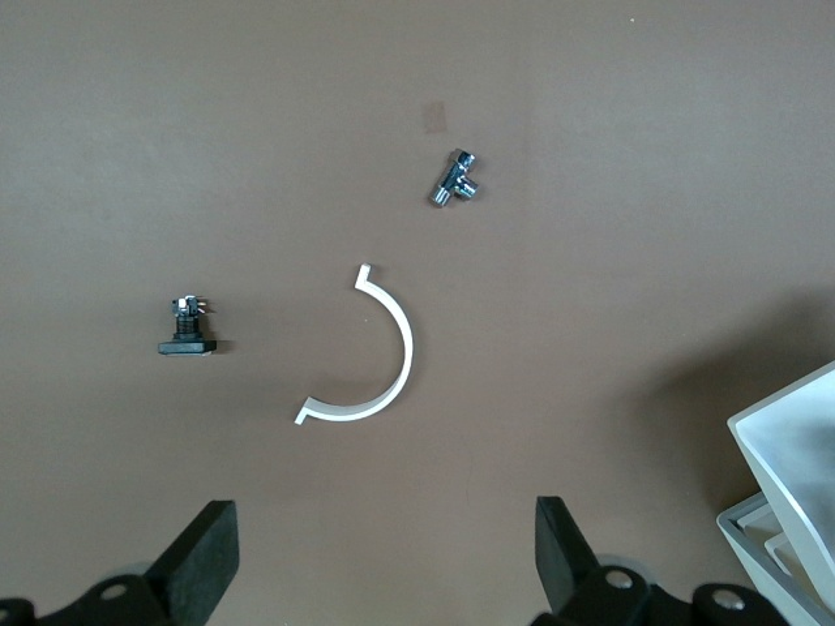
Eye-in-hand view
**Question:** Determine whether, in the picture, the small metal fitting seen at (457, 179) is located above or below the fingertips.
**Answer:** The small metal fitting seen at (457, 179) appears above the fingertips in the picture.

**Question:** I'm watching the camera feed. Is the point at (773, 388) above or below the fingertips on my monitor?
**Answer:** The point at (773, 388) appears above the fingertips in the frame.

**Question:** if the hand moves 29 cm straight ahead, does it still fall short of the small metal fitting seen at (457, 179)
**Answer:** Yes.

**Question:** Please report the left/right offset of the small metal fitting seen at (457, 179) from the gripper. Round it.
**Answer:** 0.05 m to the right, more or less.

